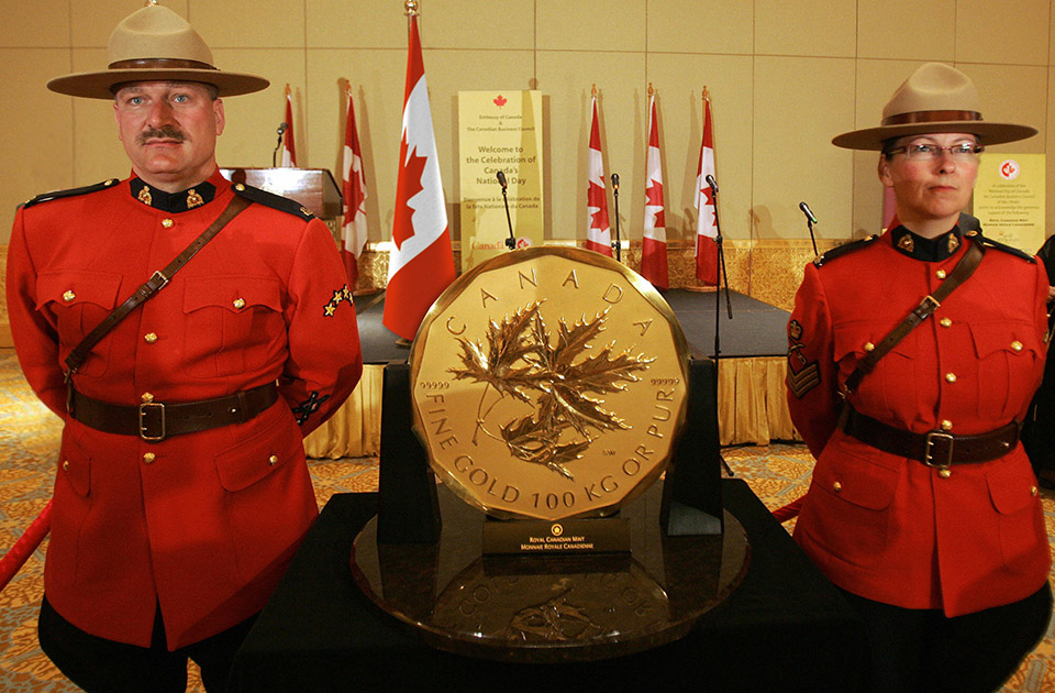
The giant gold coin @ <550, 384> lies at roughly 1.66 metres from the camera.
Along the camera's viewing axis, the eyeglasses @ <936, 152> is 1.93 metres out.
The estimated depth of the brown campaign hat @ <933, 111> from the camera is 1.94 metres.
From one end to the other, the brown campaign hat @ <933, 111> is roughly 0.40 metres.
The real width of the giant gold coin @ <550, 384> is roughly 0.47 metres.
The estimated depth of the canadian flag @ <417, 211> from the camera is 4.06 metres.
